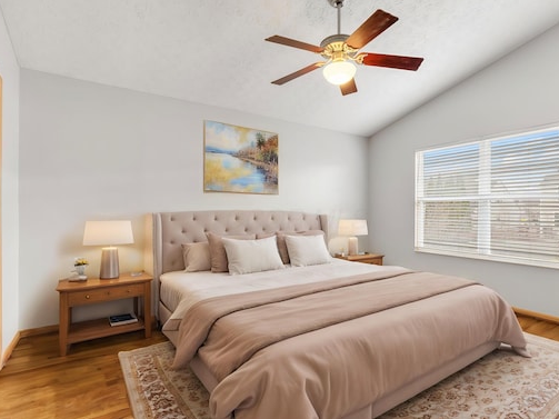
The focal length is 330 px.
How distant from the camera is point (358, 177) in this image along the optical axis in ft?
17.5

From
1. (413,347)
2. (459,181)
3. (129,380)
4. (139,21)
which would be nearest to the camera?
(413,347)

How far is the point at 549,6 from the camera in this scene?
10.2 feet

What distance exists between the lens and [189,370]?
2.43 meters

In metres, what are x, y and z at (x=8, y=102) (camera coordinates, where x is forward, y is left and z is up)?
(2.70, 2.12, 0.83)

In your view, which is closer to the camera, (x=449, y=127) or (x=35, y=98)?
(x=35, y=98)

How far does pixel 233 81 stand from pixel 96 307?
2698mm

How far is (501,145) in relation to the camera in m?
3.80

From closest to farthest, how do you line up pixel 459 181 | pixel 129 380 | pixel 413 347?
pixel 413 347 < pixel 129 380 < pixel 459 181

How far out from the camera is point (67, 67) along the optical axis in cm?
312

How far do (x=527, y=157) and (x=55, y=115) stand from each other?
492cm

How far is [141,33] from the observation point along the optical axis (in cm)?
284

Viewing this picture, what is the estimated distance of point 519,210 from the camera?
11.9 feet

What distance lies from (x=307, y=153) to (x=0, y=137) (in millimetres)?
3331

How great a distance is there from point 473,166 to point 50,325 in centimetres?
502

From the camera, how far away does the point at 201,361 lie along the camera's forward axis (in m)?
2.03

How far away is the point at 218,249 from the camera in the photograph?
3.34m

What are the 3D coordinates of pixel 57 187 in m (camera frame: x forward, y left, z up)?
(3.16, 2.06, 0.20)

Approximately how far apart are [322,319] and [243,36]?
253cm

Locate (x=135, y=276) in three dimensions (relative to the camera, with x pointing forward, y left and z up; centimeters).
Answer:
(323, 140, -65)

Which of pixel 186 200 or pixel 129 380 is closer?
pixel 129 380

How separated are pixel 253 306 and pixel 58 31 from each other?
2.69 meters
